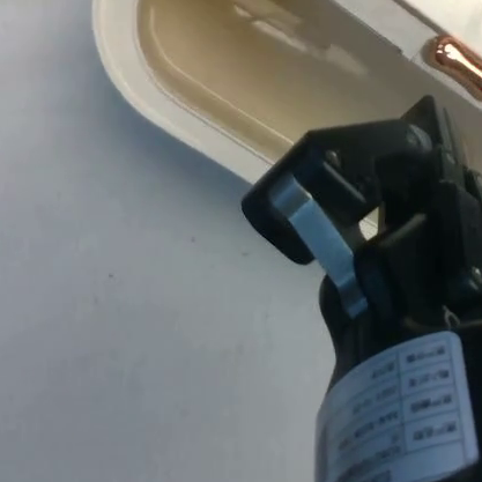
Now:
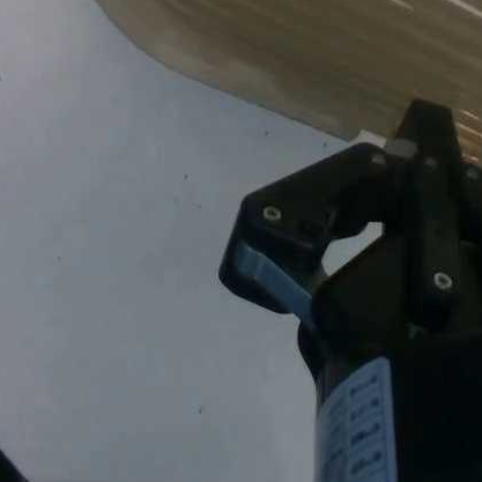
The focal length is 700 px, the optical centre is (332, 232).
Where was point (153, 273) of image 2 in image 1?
[54, 379]
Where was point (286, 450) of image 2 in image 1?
out of view
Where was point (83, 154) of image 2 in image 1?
[13, 246]
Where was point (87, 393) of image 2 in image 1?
out of view
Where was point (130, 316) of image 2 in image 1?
[18, 428]
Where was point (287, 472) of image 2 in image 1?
out of view
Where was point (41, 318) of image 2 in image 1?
out of view
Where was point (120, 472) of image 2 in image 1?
out of view
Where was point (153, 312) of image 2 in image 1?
[44, 425]
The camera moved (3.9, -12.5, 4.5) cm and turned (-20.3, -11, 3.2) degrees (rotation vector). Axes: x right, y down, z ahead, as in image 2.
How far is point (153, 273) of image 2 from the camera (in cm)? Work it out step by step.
In image 1: (54, 379)
Lens distortion: small
With the camera's turn undone = (54, 379) rotated by (20.3, 11, -3.2) degrees = (205, 137)
Shift in y = 137 - 273 = -136 px
Pixels from centre = 137 - 232 = -95 px
Depth = (focal length · move down - pixels from centre · move ahead) / shift = (700 · (-12.5) - (-95) · 4.5) / (-136) = (-8750 - (-427.5)) / (-136) = -8322.5 / (-136) = 61.2 cm
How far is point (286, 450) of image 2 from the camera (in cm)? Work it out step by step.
In image 1: out of view, so can't triangulate
Depth ≈ 74.7 cm
